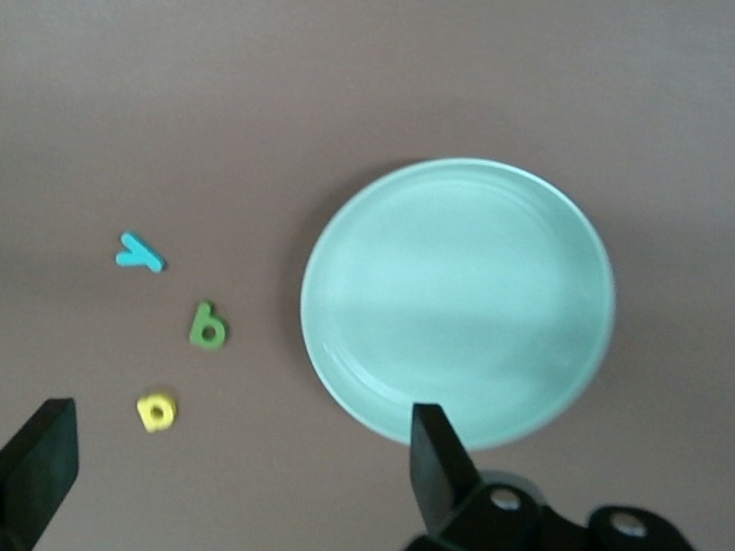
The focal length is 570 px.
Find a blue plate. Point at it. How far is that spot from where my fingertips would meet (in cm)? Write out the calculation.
Where the fingertips would meet: pixel (249, 416), depth ≈ 16.4 cm
Blue plate: pixel (457, 283), depth ≈ 38.6 cm
Ahead = object depth − fingertip depth = 38.6 − 16.4 = 22.2 cm
Right of the fingertips ≈ 12.6 cm
Down from the fingertips ≈ -0.9 cm
Total distance = √(ahead² + right² + down²) = √(22.2² + 12.6² + (-0.9)²) = 25.5 cm
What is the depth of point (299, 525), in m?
0.44
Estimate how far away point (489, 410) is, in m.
0.40
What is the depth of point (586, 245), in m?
0.36
